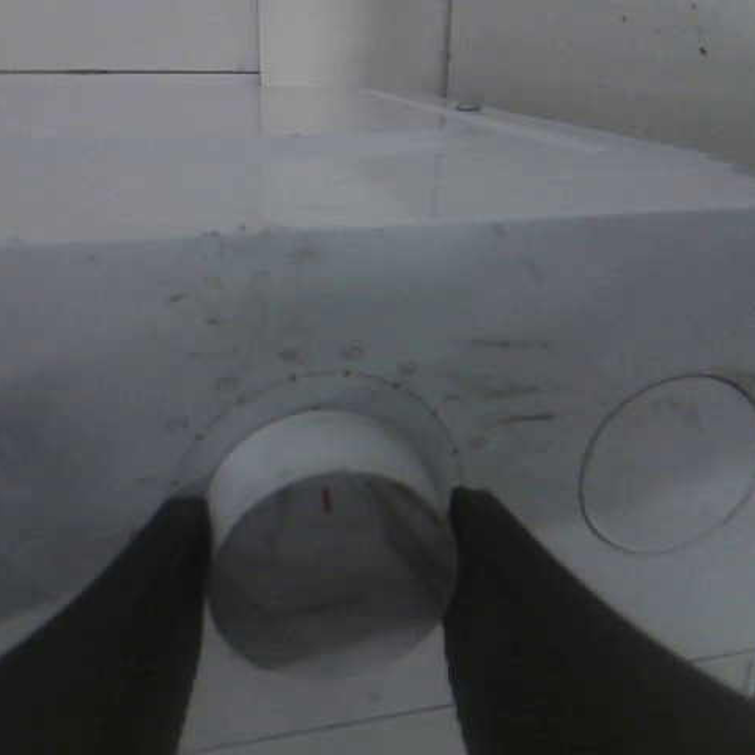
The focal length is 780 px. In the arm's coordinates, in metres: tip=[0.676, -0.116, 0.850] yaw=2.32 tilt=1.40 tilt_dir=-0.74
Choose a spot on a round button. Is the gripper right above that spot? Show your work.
Round button: at (675, 463)
Going straight down, the gripper lands at: (322, 551)
Error right in the image ≈ -0.009 m, ignoring height (the point only appears right of the landing spot because of the viewpoint)
Error up in the image ≈ 0.003 m
Image right, in the arm's axes = (cos(yaw), sin(yaw)) = (cos(2.32), sin(2.32)) = (-0.681, 0.732)
Image up, in the arm's axes = (-sin(yaw), cos(yaw)) = (-0.732, -0.681)
Move = error right * image right + error up * image up = -0.009 * (-0.681, 0.732) + 0.003 * (-0.732, -0.681) = (0.004, -0.009) m
Target = tip + move = (0.676, -0.116) + (0.004, -0.009) = (0.680, -0.125) m
Length of the move = sqrt(0.004^2 + (-0.009)^2) = 0.010 m
Lined up (within 0.02 m)? 0.010 < 0.02, so yes
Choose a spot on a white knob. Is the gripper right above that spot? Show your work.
White knob: at (329, 537)
Going straight down, the gripper lands at: (322, 551)
Error right in the image ≈ 0.010 m
Error up in the image ≈ 0.010 m
Image right, in the arm's axes = (cos(yaw), sin(yaw)) = (cos(2.32), sin(2.32)) = (-0.681, 0.732)
Image up, in the arm's axes = (-sin(yaw), cos(yaw)) = (-0.732, -0.681)
Move = error right * image right + error up * image up = 0.010 * (-0.681, 0.732) + 0.010 * (-0.732, -0.681) = (-0.014, 0.001) m
Target = tip + move = (0.676, -0.116) + (-0.014, 0.001) = (0.662, -0.115) m
Length of the move = sqrt((-0.014)^2 + 0.001^2) = 0.014 m
Lined up (within 0.02 m)? 0.014 < 0.02, so yes
